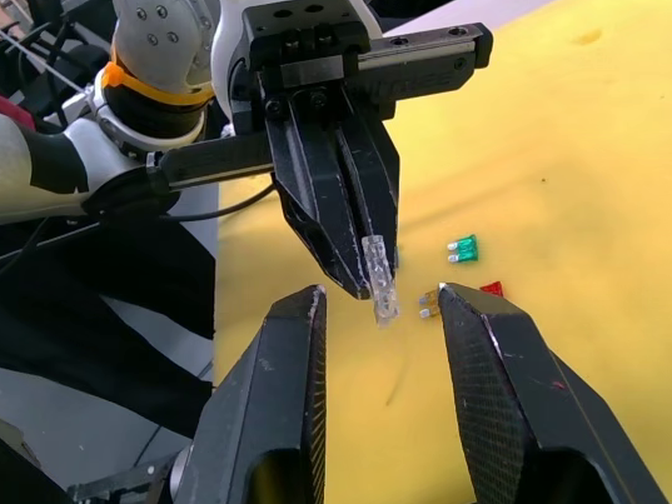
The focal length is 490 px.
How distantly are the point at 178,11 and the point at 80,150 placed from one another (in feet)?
0.43

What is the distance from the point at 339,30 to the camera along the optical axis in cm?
15.2

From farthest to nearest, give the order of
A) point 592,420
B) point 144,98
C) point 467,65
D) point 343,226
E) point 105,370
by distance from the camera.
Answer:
point 105,370
point 144,98
point 467,65
point 343,226
point 592,420

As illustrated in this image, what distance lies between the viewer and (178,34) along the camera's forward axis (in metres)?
0.23

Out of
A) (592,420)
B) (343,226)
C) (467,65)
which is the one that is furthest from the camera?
(467,65)

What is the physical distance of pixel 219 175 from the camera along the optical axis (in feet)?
0.56

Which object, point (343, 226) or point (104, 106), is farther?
point (104, 106)

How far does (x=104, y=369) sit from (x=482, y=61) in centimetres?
89.1

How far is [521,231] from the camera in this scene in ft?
1.04

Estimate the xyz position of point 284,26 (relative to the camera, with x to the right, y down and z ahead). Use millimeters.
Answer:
(-16, -69, 152)

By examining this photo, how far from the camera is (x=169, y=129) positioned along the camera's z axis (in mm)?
295

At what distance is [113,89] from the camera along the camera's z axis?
27.6 cm

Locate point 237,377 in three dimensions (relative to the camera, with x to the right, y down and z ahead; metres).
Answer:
(-0.014, 0.018, 0.069)

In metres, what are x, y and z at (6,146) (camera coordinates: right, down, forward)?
(-0.186, -0.059, 0.276)

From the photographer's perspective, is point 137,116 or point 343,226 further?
point 137,116

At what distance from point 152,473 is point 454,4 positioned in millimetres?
620

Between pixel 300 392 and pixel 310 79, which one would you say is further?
pixel 310 79

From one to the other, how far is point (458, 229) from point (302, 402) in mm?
290

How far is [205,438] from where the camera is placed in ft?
0.20

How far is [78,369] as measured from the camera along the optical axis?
85.5cm

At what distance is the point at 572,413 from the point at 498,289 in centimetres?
23.2

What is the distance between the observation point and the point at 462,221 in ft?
1.11

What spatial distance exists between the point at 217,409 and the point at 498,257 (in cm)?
27.3
